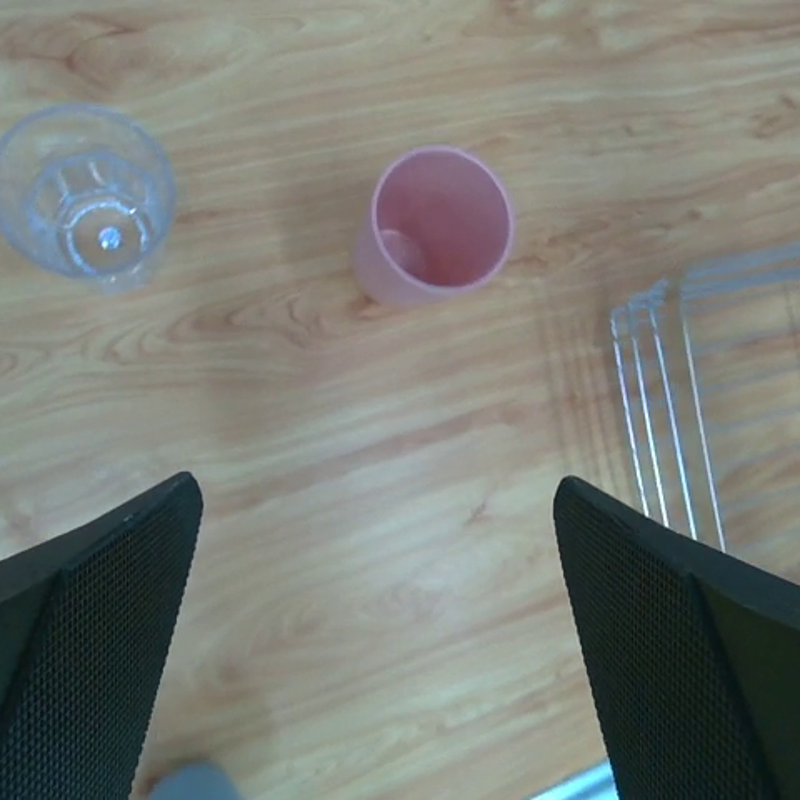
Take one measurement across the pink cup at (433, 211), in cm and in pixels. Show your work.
Real size ≈ 8.1 cm
Endpoints: (433, 147), (433, 299)
Apparent size = 299 - 147 = 152 px
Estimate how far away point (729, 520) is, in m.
0.505
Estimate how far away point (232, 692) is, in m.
0.403
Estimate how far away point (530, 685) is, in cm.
45.6
